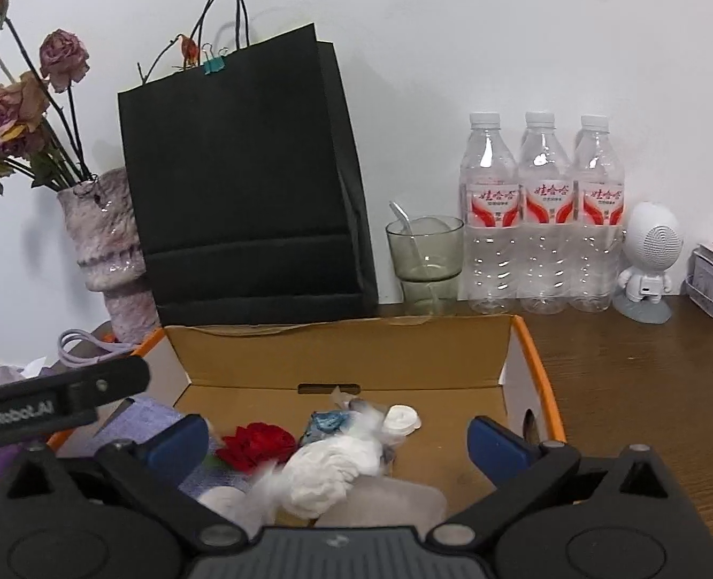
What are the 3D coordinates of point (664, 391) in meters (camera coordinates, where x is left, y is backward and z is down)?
(-0.286, -0.277, 0.086)

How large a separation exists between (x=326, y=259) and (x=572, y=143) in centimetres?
31.5

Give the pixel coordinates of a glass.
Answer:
[426, 260]

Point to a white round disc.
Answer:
[223, 501]

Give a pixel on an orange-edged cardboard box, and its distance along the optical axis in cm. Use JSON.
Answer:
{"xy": [533, 351], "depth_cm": 24.8}

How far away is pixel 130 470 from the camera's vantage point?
6.9cm

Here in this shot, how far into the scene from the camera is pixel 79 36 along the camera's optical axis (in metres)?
0.423

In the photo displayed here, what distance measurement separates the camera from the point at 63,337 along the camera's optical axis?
0.496 m

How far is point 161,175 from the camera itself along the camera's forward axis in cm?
39.0

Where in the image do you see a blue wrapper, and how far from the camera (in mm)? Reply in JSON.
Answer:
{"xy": [327, 423], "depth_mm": 282}

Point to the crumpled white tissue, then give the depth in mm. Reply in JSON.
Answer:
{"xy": [332, 474], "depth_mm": 189}

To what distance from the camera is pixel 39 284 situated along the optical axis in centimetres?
66.0

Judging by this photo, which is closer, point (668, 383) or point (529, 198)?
point (668, 383)

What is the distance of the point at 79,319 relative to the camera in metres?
0.672

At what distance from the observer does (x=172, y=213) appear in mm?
404

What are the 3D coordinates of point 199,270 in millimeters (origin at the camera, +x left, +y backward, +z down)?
(175, -424, -24)

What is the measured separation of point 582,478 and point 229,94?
1.333 ft

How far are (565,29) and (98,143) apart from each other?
667mm

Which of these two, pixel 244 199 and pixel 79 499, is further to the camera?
pixel 244 199

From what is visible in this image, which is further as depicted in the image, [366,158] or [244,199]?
[366,158]

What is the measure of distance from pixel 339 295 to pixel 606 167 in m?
0.327

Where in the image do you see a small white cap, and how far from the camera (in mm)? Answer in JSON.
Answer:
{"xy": [402, 421], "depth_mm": 295}

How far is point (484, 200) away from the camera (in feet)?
1.300
